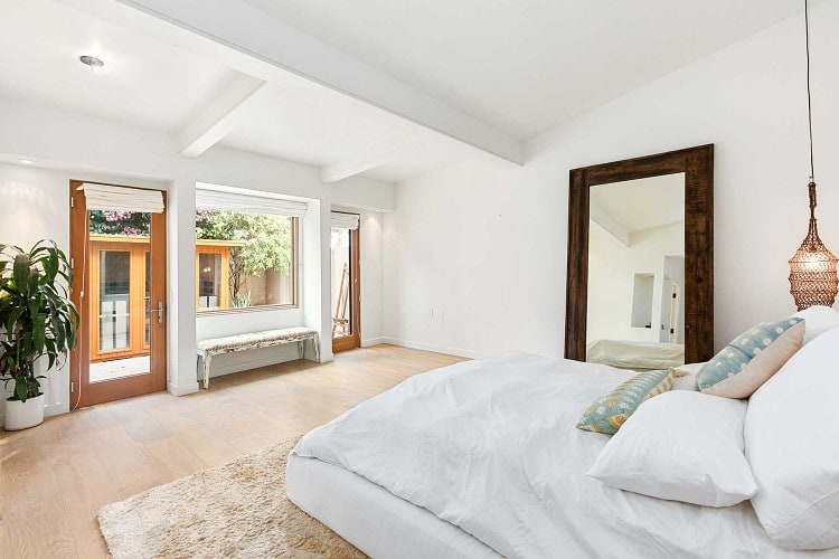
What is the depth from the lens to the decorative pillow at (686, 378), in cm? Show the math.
Edge pixels: (672, 389), (704, 363)
Real size parallel to the image plane ≈ 20.0 cm
Apparent size = √((704 − 672)² + (389 − 363)²) = 41 px
Focal length ≈ 400 px
Depth = focal length × real size / apparent size = 400 × 20.0 / 41 = 195.1 cm
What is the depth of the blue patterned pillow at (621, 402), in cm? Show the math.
Edge pixels: (587, 431), (666, 369)
Real size parallel to the image plane ≈ 38.6 cm
Apparent size = √((666 − 587)² + (431 − 369)²) = 100 px
Depth = focal length × real size / apparent size = 400 × 38.6 / 100 = 154.4 cm
